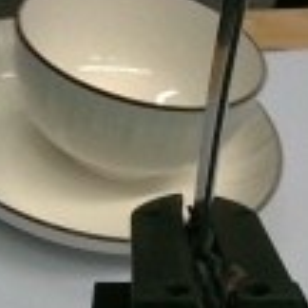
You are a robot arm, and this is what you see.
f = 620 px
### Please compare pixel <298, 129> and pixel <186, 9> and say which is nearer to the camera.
pixel <186, 9>

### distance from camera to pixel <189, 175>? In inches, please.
12.5 inches

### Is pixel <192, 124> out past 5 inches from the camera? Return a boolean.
true

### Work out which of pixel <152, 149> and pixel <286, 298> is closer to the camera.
pixel <286, 298>

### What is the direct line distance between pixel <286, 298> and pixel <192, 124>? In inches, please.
7.0 inches

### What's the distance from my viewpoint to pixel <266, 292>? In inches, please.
3.2 inches

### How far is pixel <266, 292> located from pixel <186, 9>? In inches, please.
10.4 inches

